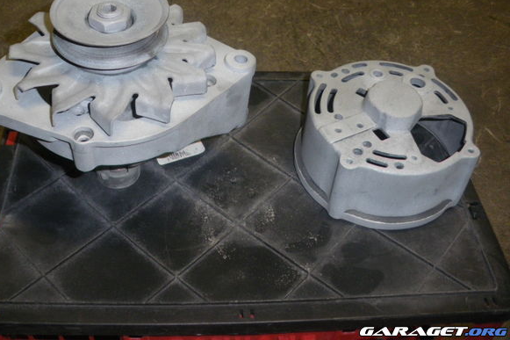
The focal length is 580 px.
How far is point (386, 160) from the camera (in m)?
0.423
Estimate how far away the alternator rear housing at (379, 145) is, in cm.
46.1
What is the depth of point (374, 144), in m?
0.423
